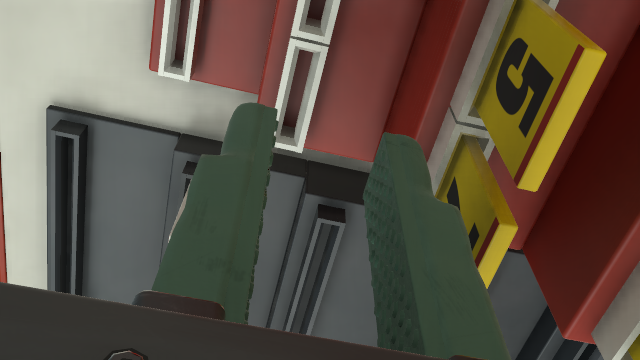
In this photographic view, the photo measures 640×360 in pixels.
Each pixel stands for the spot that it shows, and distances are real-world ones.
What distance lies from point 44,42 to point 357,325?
21.4 centimetres

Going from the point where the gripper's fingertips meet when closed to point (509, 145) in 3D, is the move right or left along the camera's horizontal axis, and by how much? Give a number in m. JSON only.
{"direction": "right", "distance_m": 0.045}

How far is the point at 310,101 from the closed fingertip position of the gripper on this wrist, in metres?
0.064

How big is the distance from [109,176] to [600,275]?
0.785 ft

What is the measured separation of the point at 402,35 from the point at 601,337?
11.9cm

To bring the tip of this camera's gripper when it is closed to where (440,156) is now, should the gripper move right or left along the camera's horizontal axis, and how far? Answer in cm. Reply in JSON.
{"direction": "right", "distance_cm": 3.6}

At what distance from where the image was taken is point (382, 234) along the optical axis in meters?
0.128

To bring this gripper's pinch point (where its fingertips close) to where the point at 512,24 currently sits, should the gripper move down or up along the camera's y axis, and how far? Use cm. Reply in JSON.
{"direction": "up", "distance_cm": 3.4}

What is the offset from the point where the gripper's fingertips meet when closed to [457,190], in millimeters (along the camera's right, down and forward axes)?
(40, 10, 18)

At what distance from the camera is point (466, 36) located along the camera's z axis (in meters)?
0.169

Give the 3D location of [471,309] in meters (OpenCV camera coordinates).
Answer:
(0.025, 0.021, 0.097)

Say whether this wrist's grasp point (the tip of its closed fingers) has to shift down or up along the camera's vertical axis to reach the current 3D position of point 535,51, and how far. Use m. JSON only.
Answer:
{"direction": "up", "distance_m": 0.023}

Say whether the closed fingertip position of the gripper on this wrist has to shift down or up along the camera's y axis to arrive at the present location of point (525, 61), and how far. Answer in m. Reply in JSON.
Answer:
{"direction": "up", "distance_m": 0.022}

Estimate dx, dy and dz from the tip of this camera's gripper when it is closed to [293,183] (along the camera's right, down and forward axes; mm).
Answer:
(-14, 9, 139)

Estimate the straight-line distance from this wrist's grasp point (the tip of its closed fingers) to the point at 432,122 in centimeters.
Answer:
4.8

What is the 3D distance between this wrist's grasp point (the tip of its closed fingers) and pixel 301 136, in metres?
0.069

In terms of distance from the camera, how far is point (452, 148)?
0.175m

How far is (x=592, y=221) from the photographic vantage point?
171 millimetres

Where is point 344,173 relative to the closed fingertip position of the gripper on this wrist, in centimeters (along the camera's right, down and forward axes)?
(1.2, 0.4, 14.9)

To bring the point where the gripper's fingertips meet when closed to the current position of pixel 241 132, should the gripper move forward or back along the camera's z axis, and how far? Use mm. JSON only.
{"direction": "back", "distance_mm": 23}
